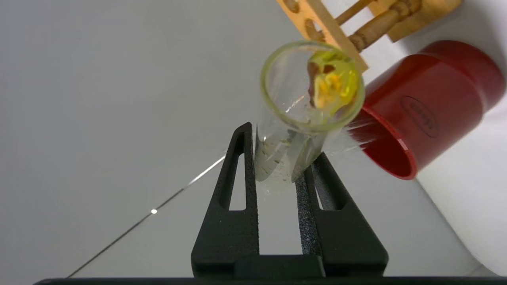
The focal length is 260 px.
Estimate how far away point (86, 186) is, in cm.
38.9
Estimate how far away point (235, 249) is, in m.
0.07
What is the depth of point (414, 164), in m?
0.18
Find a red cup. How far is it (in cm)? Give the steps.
Position in the image: (432, 96)
Edge pixels: (395, 65), (457, 141)
Size in the image = √((457 - 395)² + (141 - 65)²) = 98 px
Actual size ≈ 7.2 cm
Distance from the camera = focal length · actual size / size in the image = 260 · 7.2 / 98 = 19.1 cm
